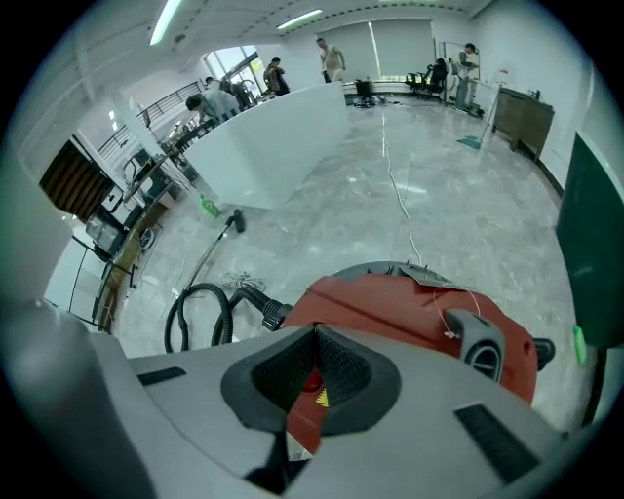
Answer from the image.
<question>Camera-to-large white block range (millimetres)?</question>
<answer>around 705 mm</answer>
